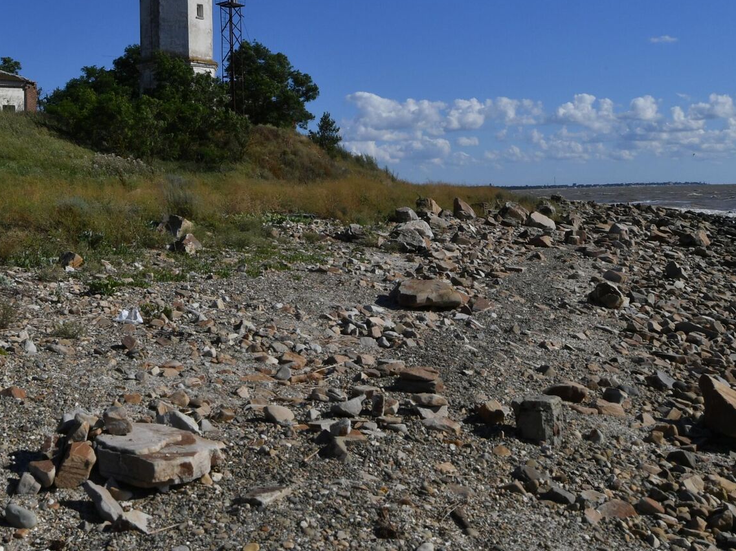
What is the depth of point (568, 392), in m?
6.14
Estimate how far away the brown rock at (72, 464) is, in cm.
428.5
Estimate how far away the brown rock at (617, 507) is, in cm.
449.6
